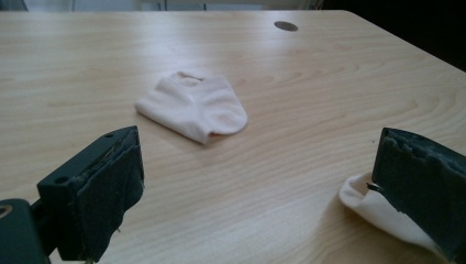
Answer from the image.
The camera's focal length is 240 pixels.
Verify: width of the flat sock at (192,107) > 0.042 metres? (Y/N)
Y
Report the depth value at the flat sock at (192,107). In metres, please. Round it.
Maybe 0.24 metres.
